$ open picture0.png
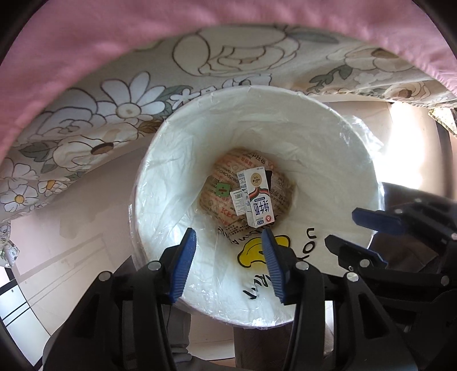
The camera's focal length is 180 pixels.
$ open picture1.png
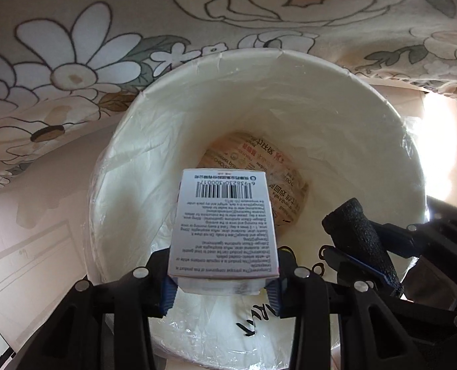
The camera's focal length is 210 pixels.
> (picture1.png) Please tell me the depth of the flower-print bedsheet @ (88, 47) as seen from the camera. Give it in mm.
It's roughly 43 millimeters from the lens.
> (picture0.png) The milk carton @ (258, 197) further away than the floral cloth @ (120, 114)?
yes
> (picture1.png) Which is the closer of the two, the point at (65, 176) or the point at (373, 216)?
Closer: the point at (373, 216)
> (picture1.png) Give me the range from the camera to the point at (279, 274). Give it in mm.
72 millimeters or so.
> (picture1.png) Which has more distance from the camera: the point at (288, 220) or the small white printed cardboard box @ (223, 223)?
That would be the point at (288, 220).
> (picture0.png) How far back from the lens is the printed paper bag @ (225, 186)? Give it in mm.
I'd estimate 393 millimeters.
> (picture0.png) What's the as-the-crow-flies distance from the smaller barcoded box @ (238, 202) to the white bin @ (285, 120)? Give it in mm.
It's about 231 millimeters.
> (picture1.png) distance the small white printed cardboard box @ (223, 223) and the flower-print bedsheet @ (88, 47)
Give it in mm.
Somewhere around 85 millimeters.
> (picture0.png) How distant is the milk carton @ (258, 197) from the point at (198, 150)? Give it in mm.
Best guess: 170 millimeters.
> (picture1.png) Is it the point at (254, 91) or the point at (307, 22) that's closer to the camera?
That would be the point at (307, 22).
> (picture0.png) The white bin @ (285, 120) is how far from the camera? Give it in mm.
175 millimeters from the camera.
